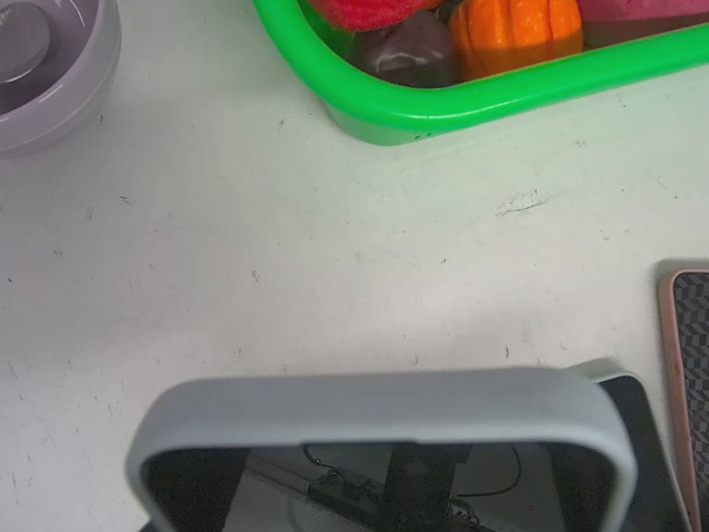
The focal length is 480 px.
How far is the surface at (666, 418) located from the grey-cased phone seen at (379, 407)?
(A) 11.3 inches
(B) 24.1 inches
A

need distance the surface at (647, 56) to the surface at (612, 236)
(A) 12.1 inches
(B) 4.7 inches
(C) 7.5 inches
B

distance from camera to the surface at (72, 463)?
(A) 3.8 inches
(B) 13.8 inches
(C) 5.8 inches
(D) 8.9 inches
D

